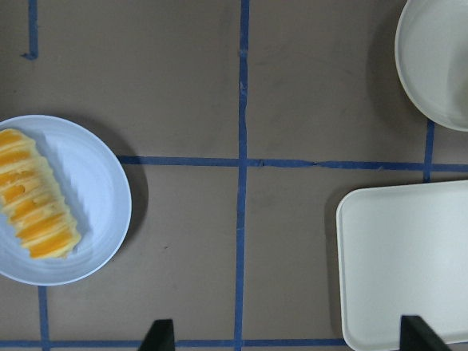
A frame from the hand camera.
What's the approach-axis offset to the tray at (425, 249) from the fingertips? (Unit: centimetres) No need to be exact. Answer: The tray at (425, 249): 33 cm.
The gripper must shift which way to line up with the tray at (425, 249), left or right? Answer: For the tray at (425, 249), it's right.
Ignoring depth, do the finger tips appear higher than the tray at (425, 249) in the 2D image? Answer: No.
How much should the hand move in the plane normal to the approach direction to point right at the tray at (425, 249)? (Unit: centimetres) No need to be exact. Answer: It's 21 cm right and 5 cm down in the gripper's frame.
